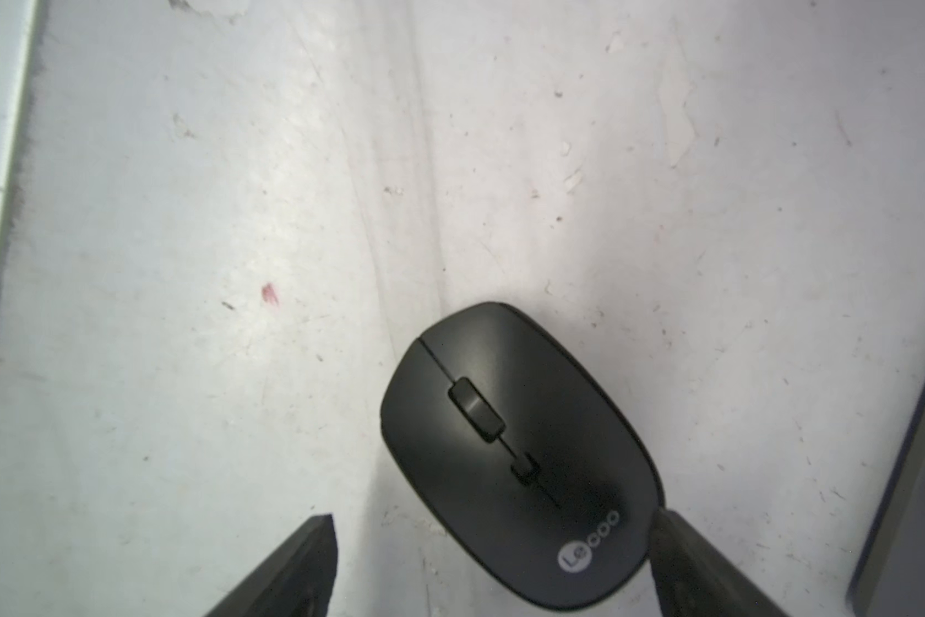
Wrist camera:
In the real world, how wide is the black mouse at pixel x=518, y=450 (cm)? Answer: 5.7 centimetres
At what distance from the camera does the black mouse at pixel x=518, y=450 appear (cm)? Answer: 10.3 centimetres
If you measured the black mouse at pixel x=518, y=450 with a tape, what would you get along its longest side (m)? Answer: 0.086 metres
